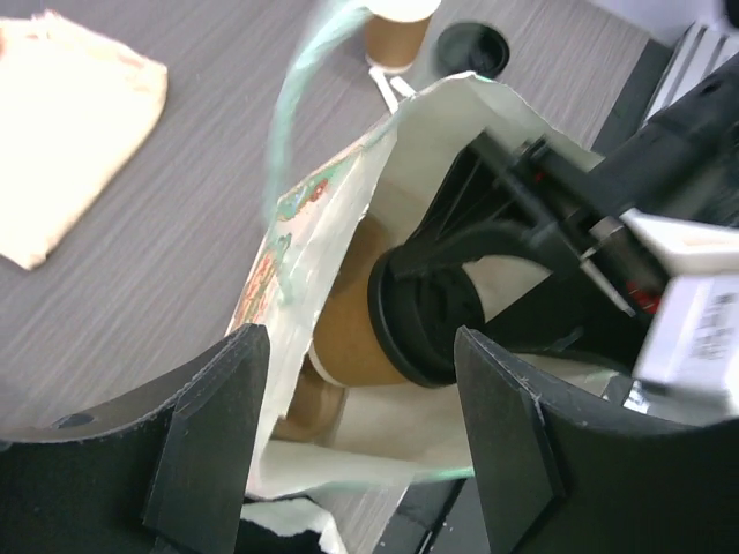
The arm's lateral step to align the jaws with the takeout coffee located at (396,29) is 35 mm right.
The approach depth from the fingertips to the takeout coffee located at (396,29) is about 429 mm.
